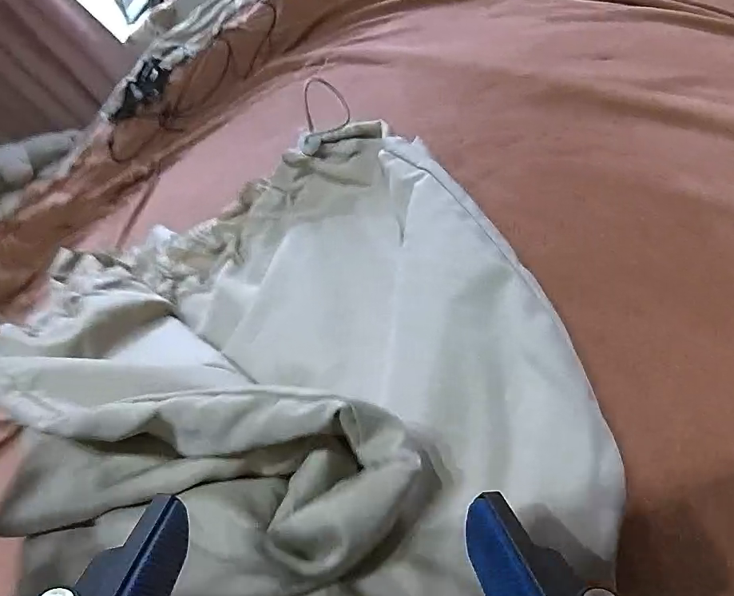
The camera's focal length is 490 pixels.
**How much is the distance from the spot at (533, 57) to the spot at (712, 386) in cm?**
about 32 cm

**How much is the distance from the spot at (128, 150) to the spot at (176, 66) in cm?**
about 18 cm

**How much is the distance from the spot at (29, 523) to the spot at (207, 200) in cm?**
about 41 cm

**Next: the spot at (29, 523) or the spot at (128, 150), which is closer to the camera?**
the spot at (29, 523)

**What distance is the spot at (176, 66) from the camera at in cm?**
about 81 cm

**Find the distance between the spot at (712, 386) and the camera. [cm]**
about 17 cm

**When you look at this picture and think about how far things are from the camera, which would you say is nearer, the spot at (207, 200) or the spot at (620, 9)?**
the spot at (620, 9)

